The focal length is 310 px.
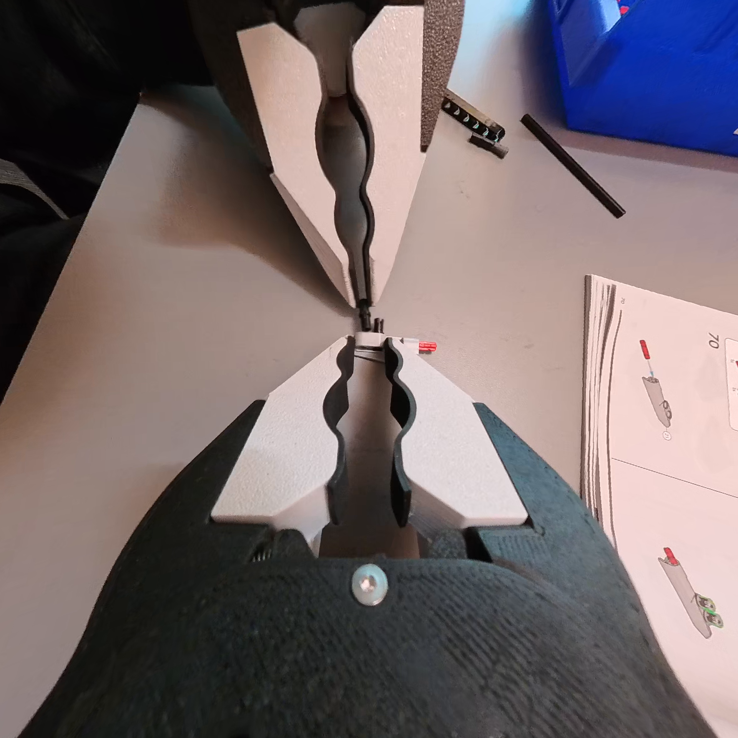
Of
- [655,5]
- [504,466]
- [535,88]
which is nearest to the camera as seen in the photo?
[504,466]

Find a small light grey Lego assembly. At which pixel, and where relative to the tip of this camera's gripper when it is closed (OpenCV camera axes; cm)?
[367,337], offset (-0.1, -0.1, -0.1)

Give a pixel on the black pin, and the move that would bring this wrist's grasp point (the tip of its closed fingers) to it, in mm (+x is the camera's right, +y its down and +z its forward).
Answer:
(364, 311), offset (-2, -14, 1)

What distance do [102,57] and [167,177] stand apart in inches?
2.87

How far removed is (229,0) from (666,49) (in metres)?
0.226

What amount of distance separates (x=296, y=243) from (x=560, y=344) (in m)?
0.156

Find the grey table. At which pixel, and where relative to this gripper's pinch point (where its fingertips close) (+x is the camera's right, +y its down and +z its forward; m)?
[199,279], offset (-0.087, -0.031, 0.006)

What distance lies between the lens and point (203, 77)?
0.184 m

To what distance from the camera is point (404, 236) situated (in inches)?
7.07

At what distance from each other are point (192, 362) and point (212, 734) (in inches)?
5.35

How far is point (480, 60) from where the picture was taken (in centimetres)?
23.1

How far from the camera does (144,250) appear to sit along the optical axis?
160mm

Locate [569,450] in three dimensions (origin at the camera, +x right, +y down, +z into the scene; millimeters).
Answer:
(99, 41, 154)

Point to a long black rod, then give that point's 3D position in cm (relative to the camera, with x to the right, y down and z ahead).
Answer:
(571,163), at (13.4, -13.6, 20.5)

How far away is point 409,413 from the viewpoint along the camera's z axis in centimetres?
9.4

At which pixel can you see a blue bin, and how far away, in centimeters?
[647,67], 17.8 centimeters

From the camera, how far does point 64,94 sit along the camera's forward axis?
0.597 ft

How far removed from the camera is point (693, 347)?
17.6 centimetres

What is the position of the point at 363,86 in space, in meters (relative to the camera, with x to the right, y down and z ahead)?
(-0.002, -0.101, 0.111)

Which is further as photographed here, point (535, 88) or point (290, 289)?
point (535, 88)

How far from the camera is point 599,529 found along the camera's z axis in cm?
6.2

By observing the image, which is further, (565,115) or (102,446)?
(565,115)

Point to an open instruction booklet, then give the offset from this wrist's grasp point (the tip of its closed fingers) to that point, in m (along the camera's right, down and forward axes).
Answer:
(658, 459), offset (0.143, 0.059, 0.000)
